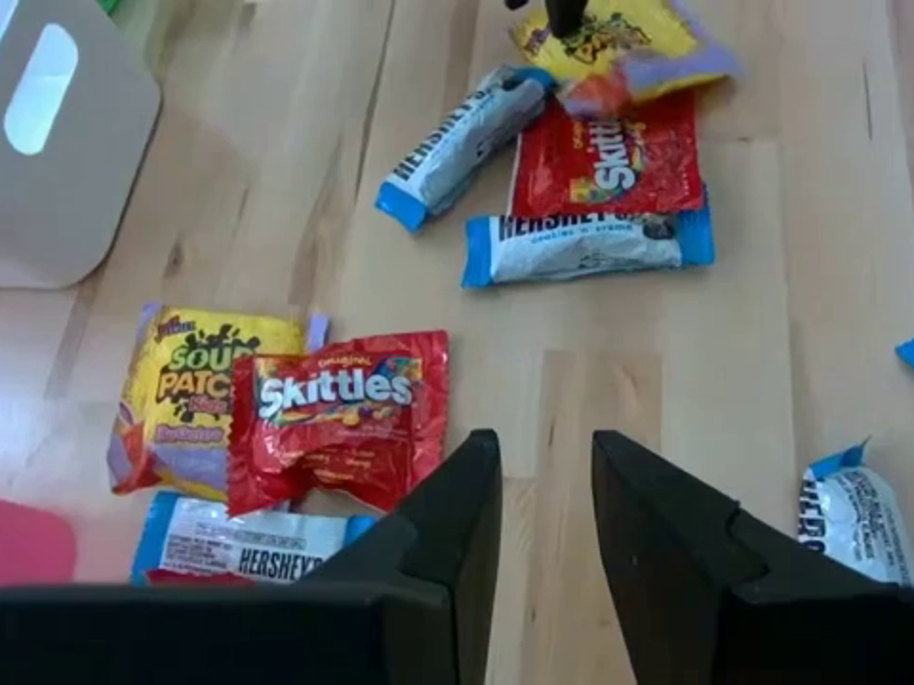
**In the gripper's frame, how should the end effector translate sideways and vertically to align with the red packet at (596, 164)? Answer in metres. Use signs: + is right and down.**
(0.030, -0.041)

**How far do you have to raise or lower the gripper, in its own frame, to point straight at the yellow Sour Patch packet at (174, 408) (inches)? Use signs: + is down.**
1.8

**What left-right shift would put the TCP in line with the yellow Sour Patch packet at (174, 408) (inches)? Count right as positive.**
-5.1

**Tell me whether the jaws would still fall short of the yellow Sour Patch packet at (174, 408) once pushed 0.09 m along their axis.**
yes

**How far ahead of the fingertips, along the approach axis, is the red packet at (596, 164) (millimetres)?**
151

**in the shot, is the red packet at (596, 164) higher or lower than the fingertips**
higher

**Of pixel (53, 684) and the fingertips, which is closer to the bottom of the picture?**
pixel (53, 684)

